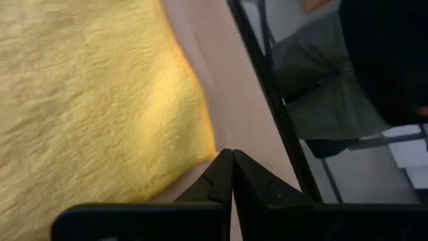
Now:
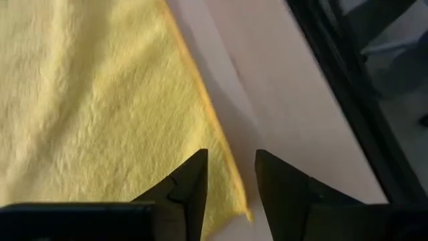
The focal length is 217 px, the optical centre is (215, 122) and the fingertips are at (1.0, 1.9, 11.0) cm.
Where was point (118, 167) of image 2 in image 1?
[58, 87]
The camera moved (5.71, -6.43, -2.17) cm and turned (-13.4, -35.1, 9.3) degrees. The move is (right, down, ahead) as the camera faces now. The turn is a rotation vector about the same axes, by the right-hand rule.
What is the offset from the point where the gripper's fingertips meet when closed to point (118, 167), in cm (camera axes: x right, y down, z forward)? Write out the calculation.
In image 1: (58, 87)
Lens distortion: small
With the camera's turn undone = (58, 87) rotated by (13.4, 35.1, -9.3) degrees = (202, 56)
Shift in y = 56 - 167 = -111 px
Pixels from centre = 56 - 122 = -66 px
Depth = (focal length * move down - pixels from centre * move ahead) / shift = (217 * (-6.43) - (-66) * (-2.17)) / (-111) = (-1395.31 - 143.22) / (-111) = -1538.53 / (-111) = 13.9 cm
Right of the camera = (x - centre x) * depth / focal length = (118 - 215) * 13.9 / 217 = -6.2 cm
Down from the camera = (y - centre y) * depth / focal length = (167 - 122) * 13.9 / 217 = 2.9 cm
Offset = (right, down, depth) - fingertips = (-6.2, 2.9, 13.9) - (1.0, 1.9, 11.0) = (-7.2, 1.0, 2.9) cm
Between the fingers? no
